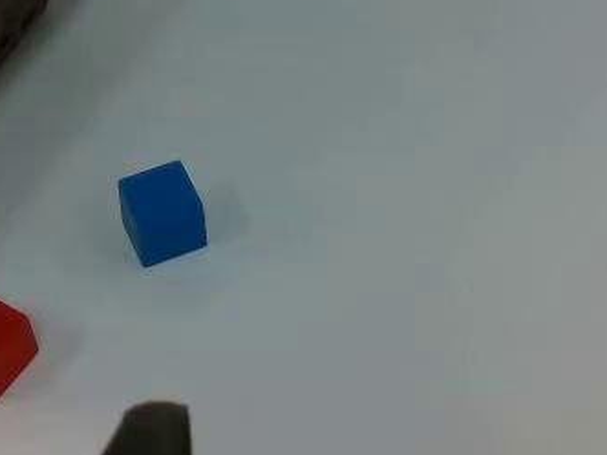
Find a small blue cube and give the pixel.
column 161, row 214
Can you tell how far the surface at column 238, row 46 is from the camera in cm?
55.6
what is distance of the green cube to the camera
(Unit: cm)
Not in frame
